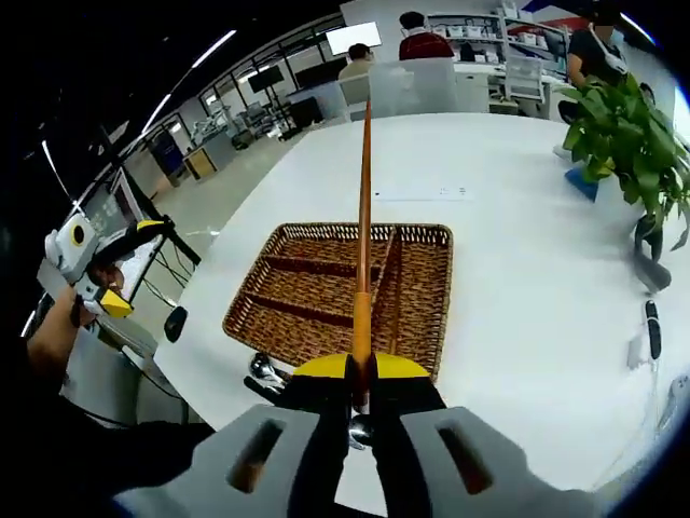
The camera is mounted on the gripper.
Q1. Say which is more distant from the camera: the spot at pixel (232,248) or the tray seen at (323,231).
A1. The spot at pixel (232,248).

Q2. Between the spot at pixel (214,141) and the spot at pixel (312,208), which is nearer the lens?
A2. The spot at pixel (312,208).

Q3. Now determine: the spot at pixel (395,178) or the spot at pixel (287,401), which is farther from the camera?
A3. The spot at pixel (395,178).

